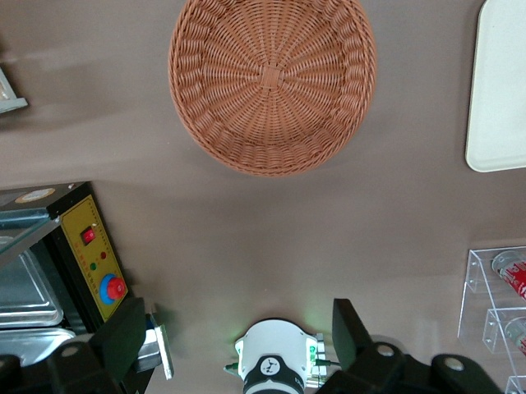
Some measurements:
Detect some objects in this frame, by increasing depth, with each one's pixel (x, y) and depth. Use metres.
1. round wicker basket: [266, 88], 0.492 m
2. white rectangular tray: [496, 139], 0.510 m
3. black yellow toy oven: [60, 267], 0.513 m
4. clear plastic container: [489, 303], 0.646 m

